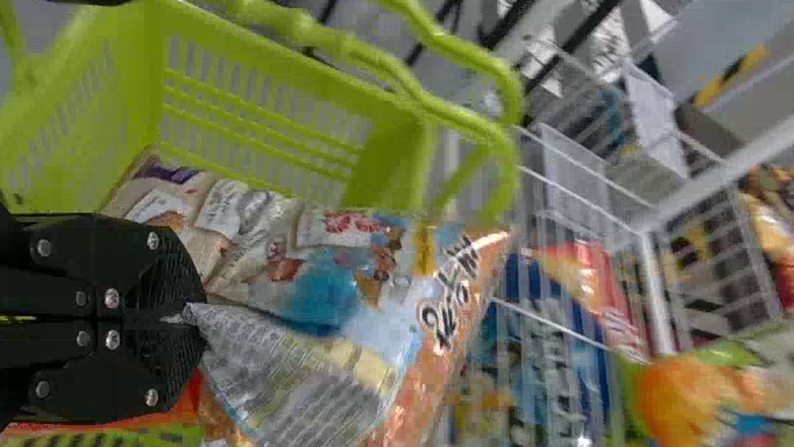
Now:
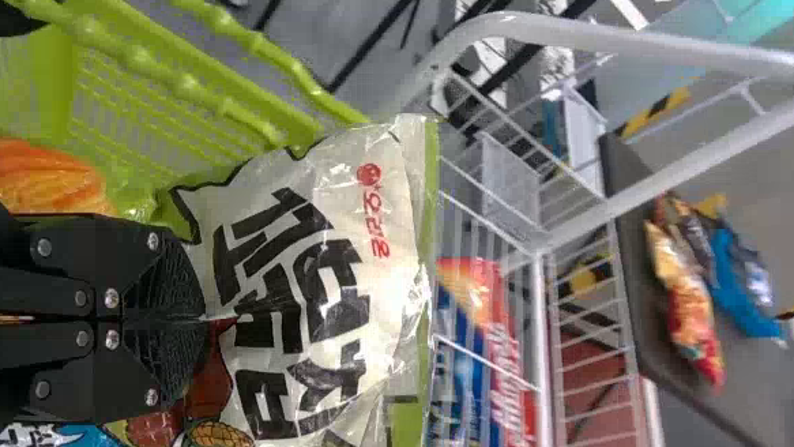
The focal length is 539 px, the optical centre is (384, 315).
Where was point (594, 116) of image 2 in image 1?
[660, 91]
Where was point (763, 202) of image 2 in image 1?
out of view
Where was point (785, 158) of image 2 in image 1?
out of view
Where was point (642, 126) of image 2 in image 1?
[716, 93]
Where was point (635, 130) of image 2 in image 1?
[709, 98]
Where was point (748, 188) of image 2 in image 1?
out of view
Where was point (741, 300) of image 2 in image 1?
out of view
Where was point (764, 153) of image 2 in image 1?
out of view
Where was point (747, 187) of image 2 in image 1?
out of view
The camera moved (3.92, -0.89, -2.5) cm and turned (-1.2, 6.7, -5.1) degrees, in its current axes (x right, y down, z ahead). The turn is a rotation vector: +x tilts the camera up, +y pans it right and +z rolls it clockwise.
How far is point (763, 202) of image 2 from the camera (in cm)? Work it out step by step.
Match in image 1: out of view, so can't triangulate
Estimated depth ≈ 174.9 cm
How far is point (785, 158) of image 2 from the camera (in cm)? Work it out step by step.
Match in image 1: out of view, so can't triangulate
Estimated depth ≈ 163.4 cm
